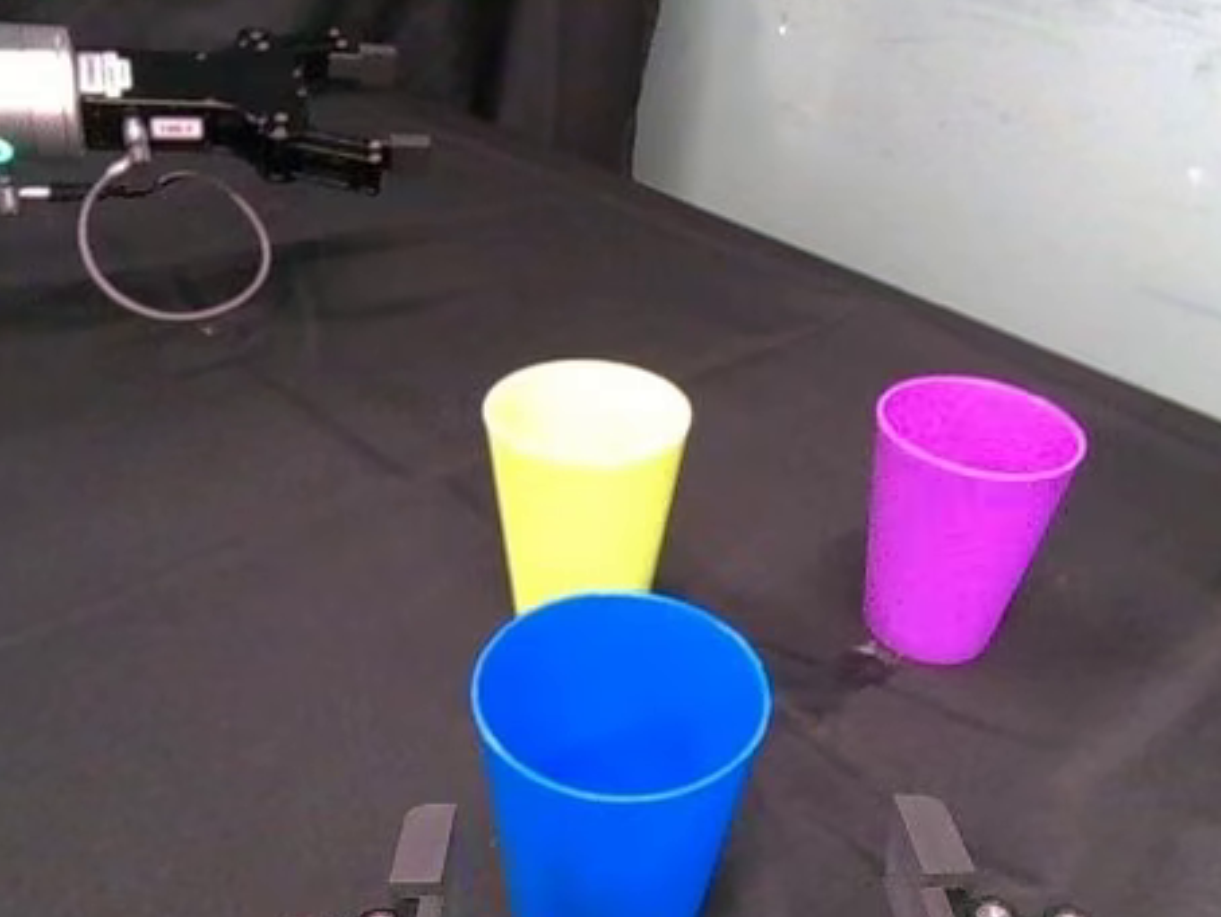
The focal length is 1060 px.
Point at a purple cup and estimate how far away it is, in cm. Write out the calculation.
Location: (1007, 447)
Edge pixels: (965, 660), (984, 381)
Size in the image = √((984 − 965)² + (660 − 381)²) = 280 px
Actual size ≈ 9.4 cm
Depth = focal length × actual size ÷ size in the image = 1060 × 9.4 ÷ 280 = 35.6 cm
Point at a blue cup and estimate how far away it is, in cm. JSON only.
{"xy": [617, 703], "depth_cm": 26.6}
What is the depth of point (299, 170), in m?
0.479
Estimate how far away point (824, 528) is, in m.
0.423
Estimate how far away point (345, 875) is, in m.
0.279
